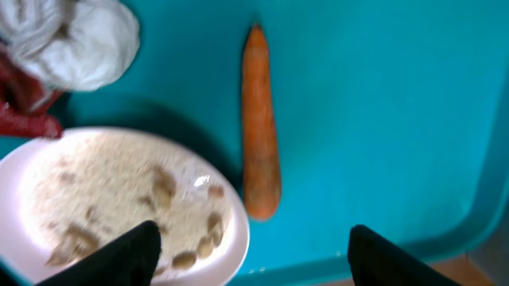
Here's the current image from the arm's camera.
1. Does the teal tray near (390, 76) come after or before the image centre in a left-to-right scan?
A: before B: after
B: after
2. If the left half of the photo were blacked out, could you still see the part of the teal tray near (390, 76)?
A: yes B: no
A: yes
